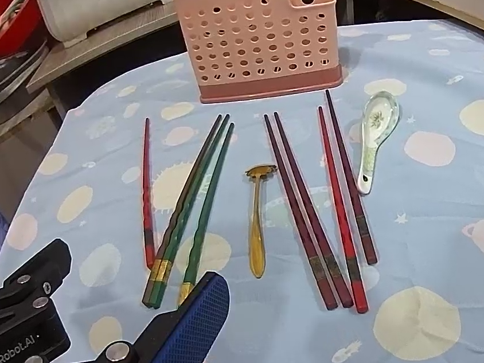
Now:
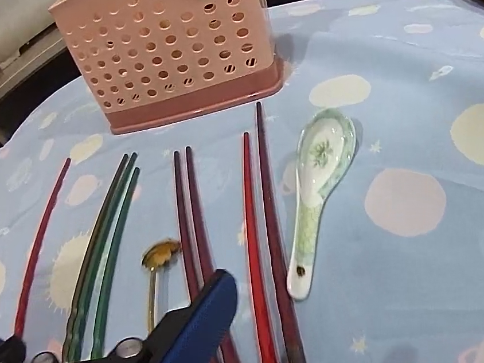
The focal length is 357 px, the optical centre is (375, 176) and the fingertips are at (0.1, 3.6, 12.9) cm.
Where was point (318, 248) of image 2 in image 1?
[375, 169]
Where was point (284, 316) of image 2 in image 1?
[354, 201]
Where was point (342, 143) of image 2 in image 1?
[390, 114]
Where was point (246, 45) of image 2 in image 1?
[323, 49]
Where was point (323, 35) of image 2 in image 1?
[371, 51]
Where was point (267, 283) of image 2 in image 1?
[342, 185]
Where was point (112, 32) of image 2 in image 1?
[226, 24]
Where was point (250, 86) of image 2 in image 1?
[320, 79]
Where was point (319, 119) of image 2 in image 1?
[376, 97]
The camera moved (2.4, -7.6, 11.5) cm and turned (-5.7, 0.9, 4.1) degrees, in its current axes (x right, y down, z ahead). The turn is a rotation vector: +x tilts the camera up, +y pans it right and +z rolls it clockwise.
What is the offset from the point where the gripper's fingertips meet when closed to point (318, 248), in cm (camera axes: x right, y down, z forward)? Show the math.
In image 1: (375, 169)
Lens distortion: small
Without the rotation = (375, 169) rotated by (5.7, -0.9, -4.1) degrees = (368, 134)
Disparity in y = 134 - 248 = -114 px
Pixels from centre = 134 - 176 = -42 px
Depth = (focal length · move down - pixels from centre · move ahead) / disparity = (357 · (-7.6) - (-42) · 11.5) / (-114) = (-2713.2 - (-483)) / (-114) = -2230.2 / (-114) = 19.6 cm
Right of the camera ≈ -3.2 cm
Down from the camera ≈ 4.1 cm
Offset = (right, down, depth) - fingertips = (-3.2, 4.1, 19.6) - (0.1, 3.6, 12.9) = (-3.3, 0.5, 6.7) cm
If I closed now, would that point be between the fingertips? no
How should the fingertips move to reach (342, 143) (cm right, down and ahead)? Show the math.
In image 1: (390, 114)
Lens distortion: small
Without the rotation = (390, 114) rotated by (5.7, -0.9, -4.1) degrees = (379, 76)
Disparity in y = 76 - 143 = -67 px
Pixels from centre = 76 - 176 = -100 px
Depth = (focal length · move down - pixels from centre · move ahead) / disparity = (357 · (-7.6) - (-100) · 11.5) / (-67) = (-2713.2 - (-1150)) / (-67) = -1563.2 / (-67) = 23.3 cm
Right of the camera = (x - centre x) · depth / focal length = (342 - 375) · 23.3 / 357 = -2.2 cm
Down from the camera = (y - centre y) · depth / focal length = (143 - 176) · 23.3 / 357 = -2.2 cm
Offset = (right, down, depth) - fingertips = (-2.2, -2.2, 23.3) - (0.1, 3.6, 12.9) = (-2.3, -5.8, 10.4) cm
If I closed now, would that point be between the fingertips? no
